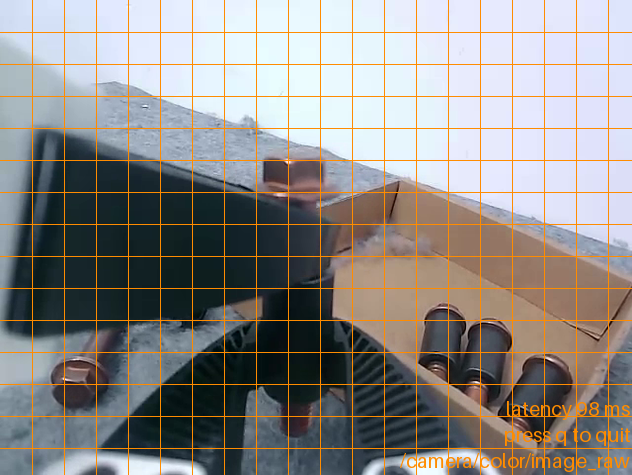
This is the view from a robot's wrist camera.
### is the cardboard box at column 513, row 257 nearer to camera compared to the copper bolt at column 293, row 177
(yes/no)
No

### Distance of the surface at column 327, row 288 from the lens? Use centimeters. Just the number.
12

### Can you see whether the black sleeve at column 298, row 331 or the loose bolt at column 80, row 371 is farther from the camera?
loose bolt

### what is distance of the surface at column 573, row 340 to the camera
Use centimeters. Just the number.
28

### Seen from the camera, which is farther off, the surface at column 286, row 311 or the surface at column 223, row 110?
surface at column 223, row 110

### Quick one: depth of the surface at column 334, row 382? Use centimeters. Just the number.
12

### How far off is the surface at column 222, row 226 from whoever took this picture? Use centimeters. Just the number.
8

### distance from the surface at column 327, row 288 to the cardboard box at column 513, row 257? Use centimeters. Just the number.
23

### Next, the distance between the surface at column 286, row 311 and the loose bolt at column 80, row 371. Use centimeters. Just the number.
12

